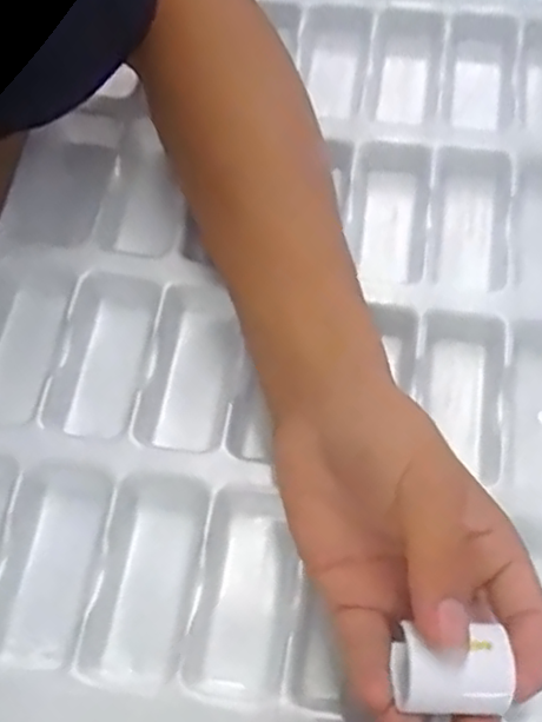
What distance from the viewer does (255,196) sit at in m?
0.358

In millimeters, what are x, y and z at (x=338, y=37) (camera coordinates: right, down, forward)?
(43, -193, 495)

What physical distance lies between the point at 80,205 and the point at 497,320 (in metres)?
0.231

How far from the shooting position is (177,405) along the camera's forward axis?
37.1cm

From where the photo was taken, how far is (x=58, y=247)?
411mm

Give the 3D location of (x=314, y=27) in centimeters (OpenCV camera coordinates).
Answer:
(2.8, -19.8, 49.5)

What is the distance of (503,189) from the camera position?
0.426m

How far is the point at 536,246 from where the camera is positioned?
0.409 m

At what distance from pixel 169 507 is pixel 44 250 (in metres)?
0.156

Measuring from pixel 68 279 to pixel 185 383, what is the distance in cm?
8.3

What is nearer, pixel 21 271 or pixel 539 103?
pixel 21 271

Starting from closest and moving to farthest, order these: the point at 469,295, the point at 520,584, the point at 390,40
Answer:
1. the point at 520,584
2. the point at 469,295
3. the point at 390,40

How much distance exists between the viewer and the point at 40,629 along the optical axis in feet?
1.064

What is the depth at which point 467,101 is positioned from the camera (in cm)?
46.4

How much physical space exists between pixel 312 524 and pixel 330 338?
0.253 feet

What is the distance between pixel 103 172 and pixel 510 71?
0.244m

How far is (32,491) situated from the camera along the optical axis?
0.358 metres

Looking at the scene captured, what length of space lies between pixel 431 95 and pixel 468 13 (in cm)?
6.6

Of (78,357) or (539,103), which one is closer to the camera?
(78,357)

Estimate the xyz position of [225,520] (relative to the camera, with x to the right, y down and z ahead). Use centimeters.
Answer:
(-2.1, 7.4, 33.9)

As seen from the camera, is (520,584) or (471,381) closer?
(520,584)

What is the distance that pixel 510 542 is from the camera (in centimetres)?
28.1

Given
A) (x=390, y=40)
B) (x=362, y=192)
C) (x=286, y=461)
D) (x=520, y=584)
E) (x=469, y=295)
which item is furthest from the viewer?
(x=390, y=40)
